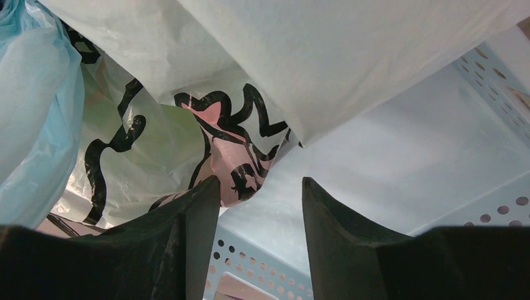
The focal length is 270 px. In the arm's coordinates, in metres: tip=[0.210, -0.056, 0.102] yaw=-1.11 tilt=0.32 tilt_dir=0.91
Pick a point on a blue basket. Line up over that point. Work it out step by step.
Blue basket: pixel (407, 157)
Spot straight below the gripper: (262, 171)
Error right in the picture ≈ 0.113 m
Error up in the picture ≈ -0.038 m (as if seen from straight overhead; perspective puts the point's pixel above the landing spot)
Picture right, in the arm's axes = (cos(yaw), sin(yaw)) = (cos(-1.11), sin(-1.11)) = (0.445, -0.896)
Picture up, in the arm's axes = (-sin(yaw), cos(yaw)) = (0.896, 0.445)
Move = error right * picture right + error up * picture up = 0.113 * (0.445, -0.896) + (-0.038) * (0.896, 0.445) = (0.016, -0.118) m
Target = tip + move = (0.210, -0.056) + (0.016, -0.118) = (0.226, -0.174) m
Length of the move = sqrt(0.016^2 + (-0.118)^2) = 0.119 m
Lined up to begin with (within 0.02 m)? 0.119 >= 0.02, so no
